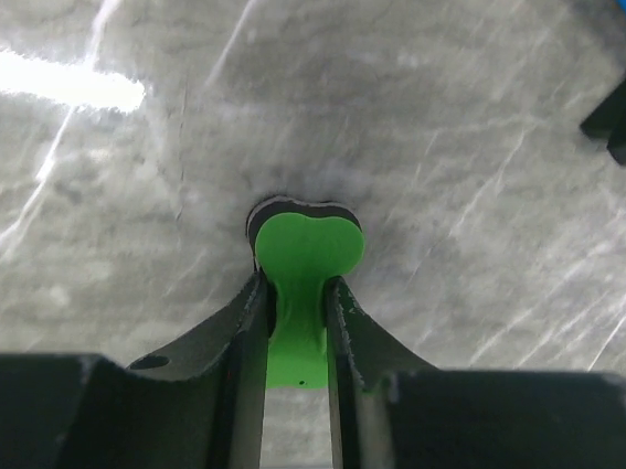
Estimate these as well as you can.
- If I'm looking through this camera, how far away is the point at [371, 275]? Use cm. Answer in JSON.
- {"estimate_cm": 17.4}
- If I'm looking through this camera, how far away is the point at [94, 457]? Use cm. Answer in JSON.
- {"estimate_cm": 4.0}
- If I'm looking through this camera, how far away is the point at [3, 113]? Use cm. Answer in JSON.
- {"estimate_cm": 11.9}
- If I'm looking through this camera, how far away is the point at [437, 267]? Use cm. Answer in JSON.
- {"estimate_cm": 17.8}
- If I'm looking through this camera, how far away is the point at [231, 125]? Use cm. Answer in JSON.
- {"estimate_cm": 13.3}
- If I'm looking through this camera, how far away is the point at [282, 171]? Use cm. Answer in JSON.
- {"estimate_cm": 14.4}
